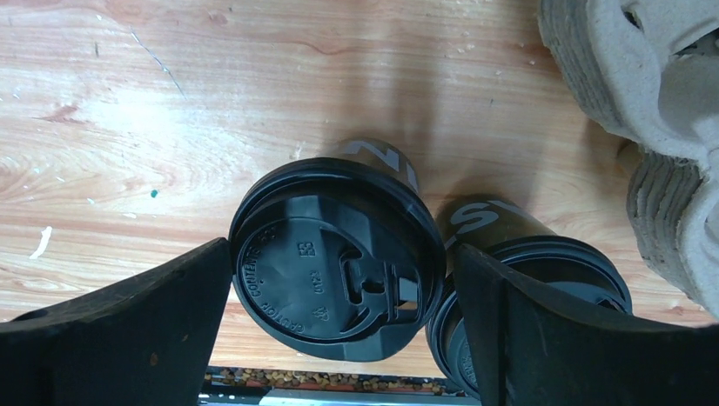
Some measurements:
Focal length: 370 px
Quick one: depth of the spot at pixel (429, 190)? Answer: Approximately 241 mm.
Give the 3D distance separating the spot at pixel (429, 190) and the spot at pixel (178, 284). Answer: Approximately 170 mm.
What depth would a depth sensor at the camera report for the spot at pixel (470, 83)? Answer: Approximately 213 mm.
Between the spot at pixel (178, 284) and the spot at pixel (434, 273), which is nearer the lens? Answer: The spot at pixel (178, 284).
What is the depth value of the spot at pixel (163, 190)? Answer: Approximately 241 mm.
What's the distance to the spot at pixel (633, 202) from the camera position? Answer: Approximately 192 mm.
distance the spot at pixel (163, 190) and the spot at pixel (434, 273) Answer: Approximately 189 mm.
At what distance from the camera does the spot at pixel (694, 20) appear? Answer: Approximately 164 mm.
